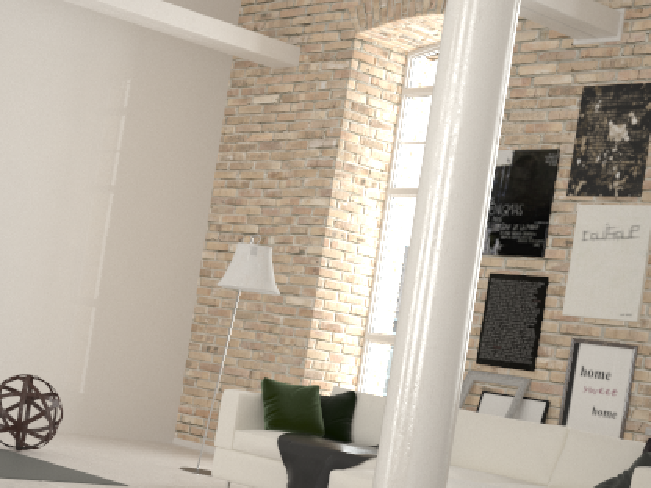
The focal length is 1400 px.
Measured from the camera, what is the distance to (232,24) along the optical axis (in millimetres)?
13119

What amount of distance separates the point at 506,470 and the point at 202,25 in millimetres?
4960

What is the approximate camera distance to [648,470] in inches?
278

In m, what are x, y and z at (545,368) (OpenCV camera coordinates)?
(1.52, 0.89, 10.15)

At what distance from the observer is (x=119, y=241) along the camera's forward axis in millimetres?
12304

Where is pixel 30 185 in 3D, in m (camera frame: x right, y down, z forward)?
(-2.48, -0.50, 11.62)

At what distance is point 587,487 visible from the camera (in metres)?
8.10

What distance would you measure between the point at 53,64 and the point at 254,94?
77.9 inches

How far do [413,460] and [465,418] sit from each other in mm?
4334

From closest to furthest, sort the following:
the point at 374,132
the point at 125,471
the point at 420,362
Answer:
the point at 420,362 < the point at 125,471 < the point at 374,132

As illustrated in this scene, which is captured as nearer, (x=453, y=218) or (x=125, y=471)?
(x=453, y=218)

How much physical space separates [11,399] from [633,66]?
18.2 ft

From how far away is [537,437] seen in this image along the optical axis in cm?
849

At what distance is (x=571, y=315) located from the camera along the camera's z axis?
32.9ft

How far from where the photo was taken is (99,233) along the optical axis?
1214cm

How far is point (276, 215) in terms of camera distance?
40.6 ft

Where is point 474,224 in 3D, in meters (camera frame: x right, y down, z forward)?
(0.48, -0.06, 4.73)

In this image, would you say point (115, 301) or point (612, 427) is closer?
point (612, 427)

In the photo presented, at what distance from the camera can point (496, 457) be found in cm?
858

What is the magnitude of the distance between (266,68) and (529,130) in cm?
305

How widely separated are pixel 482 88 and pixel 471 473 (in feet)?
12.5

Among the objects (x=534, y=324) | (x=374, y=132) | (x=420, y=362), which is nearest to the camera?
(x=420, y=362)

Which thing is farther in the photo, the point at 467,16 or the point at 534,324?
the point at 534,324
